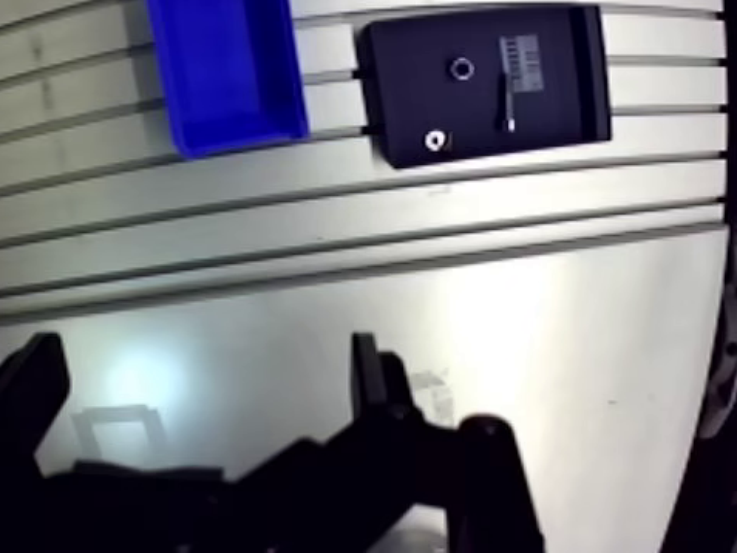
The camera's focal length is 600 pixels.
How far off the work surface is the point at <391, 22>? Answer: 0.9 in
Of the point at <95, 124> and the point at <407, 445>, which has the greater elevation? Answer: the point at <407, 445>
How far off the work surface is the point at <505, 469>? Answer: 16.7 in
